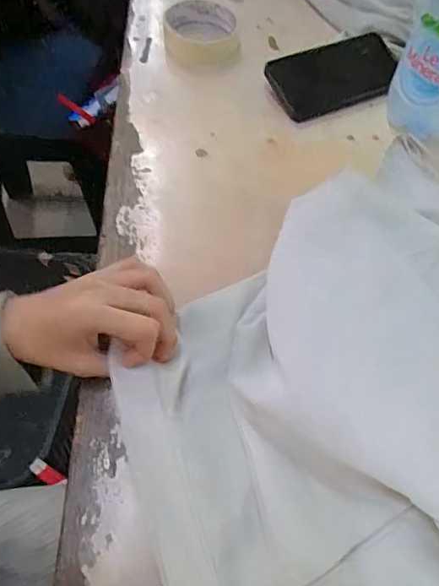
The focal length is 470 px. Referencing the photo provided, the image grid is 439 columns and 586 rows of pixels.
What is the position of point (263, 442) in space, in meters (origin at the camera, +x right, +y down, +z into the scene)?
(0.031, 0.104, 0.318)

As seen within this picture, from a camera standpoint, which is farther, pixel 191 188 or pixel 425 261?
pixel 191 188

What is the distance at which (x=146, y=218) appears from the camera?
1.436 feet

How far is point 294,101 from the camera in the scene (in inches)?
20.80

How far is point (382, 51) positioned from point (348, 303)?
36.0 cm

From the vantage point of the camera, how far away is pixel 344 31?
0.575 meters

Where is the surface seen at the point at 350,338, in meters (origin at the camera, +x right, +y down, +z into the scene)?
(0.098, 0.034, 0.342)

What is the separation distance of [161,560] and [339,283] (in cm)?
23.0

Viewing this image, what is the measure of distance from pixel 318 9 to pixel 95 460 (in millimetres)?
595

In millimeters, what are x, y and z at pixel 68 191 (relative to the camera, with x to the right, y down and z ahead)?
(-430, -287, 1416)

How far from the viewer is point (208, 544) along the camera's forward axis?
0.945ft

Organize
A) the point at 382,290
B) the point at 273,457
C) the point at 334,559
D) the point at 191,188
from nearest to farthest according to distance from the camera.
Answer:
the point at 334,559
the point at 273,457
the point at 382,290
the point at 191,188

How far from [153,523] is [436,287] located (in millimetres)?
272

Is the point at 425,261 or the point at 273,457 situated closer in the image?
the point at 273,457

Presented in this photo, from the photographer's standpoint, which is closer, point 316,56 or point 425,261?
point 425,261

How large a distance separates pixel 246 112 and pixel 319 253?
21.6 centimetres

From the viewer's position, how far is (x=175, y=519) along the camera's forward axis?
0.298m

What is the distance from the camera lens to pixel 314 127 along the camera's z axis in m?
0.521

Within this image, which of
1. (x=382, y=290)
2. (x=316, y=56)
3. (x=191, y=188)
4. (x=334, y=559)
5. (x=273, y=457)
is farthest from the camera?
(x=316, y=56)

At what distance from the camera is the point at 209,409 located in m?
0.331

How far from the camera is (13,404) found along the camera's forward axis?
64.2 centimetres

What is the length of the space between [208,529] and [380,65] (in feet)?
1.696

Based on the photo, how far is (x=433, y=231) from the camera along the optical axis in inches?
15.91
